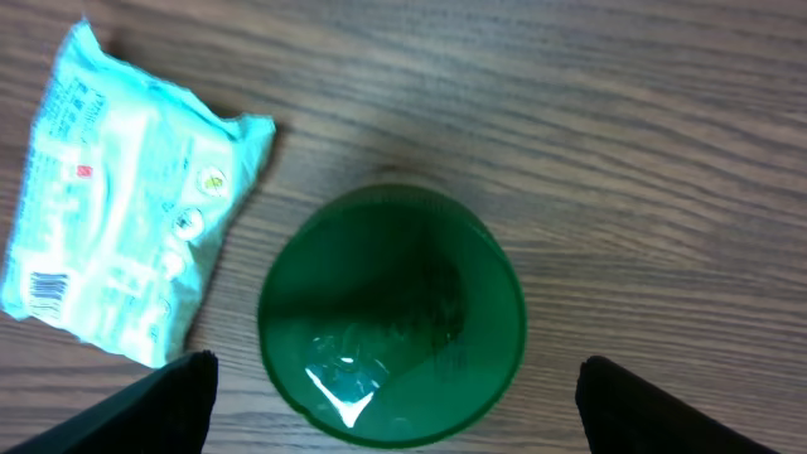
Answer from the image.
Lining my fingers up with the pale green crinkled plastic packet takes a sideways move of 93 millimeters left.
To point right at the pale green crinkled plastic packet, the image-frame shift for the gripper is up.
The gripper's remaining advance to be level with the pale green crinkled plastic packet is 71 millimeters.
